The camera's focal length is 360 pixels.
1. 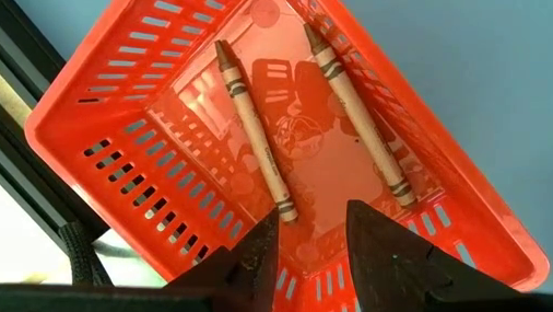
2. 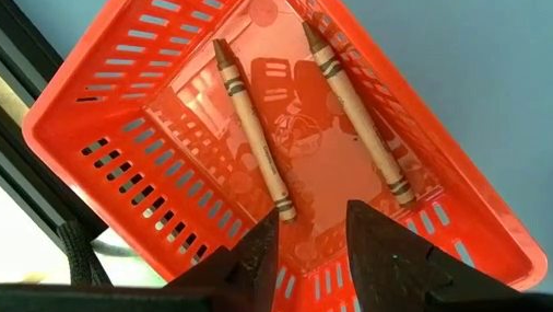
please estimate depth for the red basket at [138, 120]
~16.9 centimetres.
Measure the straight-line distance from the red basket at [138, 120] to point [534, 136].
~17.6 centimetres.
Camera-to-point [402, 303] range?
~6.6 centimetres.
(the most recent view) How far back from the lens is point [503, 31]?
~13.7 centimetres.
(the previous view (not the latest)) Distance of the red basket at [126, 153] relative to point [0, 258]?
~17.1 centimetres.
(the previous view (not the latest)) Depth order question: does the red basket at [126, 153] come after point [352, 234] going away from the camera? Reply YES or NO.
YES.
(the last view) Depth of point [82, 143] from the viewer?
~13.9 centimetres.
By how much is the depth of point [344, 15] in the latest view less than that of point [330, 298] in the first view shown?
7.5 centimetres.
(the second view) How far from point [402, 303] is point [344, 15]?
~7.1 centimetres.
